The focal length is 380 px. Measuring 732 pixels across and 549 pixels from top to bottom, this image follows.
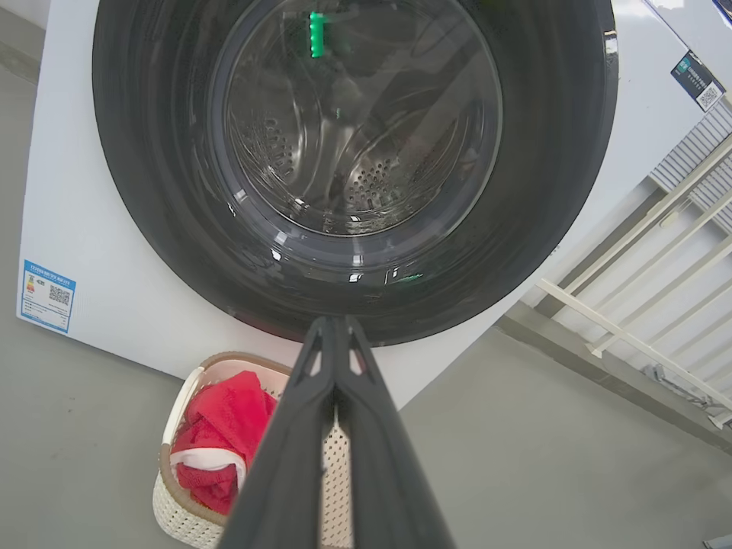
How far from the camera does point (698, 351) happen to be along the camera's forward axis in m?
1.61

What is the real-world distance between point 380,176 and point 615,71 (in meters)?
0.23

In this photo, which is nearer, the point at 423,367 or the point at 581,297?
the point at 423,367

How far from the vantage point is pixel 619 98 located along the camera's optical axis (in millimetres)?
373

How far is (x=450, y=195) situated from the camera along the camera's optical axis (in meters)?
0.43

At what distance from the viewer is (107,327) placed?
50.7cm

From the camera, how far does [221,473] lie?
40.8 centimetres

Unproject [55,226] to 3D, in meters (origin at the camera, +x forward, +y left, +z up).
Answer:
(0.420, 0.382, 0.058)

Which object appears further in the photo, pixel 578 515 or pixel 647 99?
pixel 578 515

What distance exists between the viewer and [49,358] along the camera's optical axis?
0.48 metres

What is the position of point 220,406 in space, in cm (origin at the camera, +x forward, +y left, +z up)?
(43.2, 17.2, -15.8)

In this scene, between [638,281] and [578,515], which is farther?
[638,281]

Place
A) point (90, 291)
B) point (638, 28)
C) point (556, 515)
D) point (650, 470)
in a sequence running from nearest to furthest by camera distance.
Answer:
1. point (638, 28)
2. point (90, 291)
3. point (556, 515)
4. point (650, 470)

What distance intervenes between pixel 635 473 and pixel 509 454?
0.59 meters

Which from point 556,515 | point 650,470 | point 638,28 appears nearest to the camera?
point 638,28

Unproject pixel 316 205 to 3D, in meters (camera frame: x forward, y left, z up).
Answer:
(0.457, 0.062, 0.085)

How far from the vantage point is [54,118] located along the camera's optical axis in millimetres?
352

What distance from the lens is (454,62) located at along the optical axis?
353 millimetres

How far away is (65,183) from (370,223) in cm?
36.0

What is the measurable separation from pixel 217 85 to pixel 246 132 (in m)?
0.06

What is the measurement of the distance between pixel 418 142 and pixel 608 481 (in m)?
1.20

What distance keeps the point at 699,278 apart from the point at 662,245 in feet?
0.74

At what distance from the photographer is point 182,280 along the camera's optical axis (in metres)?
0.47
